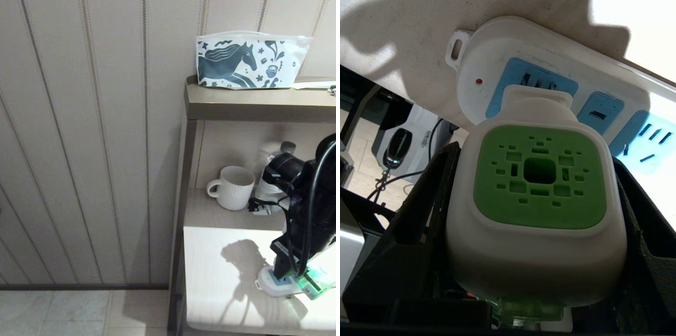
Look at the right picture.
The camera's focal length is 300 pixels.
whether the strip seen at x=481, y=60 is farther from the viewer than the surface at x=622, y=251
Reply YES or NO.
YES
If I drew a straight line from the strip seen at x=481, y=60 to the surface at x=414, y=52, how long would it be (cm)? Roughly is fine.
4 cm
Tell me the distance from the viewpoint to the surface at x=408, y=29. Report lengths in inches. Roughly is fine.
6 in
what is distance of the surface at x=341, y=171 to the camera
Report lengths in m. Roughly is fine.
0.62 m
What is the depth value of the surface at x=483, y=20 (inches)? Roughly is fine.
6 in
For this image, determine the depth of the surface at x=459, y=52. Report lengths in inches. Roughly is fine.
6 in
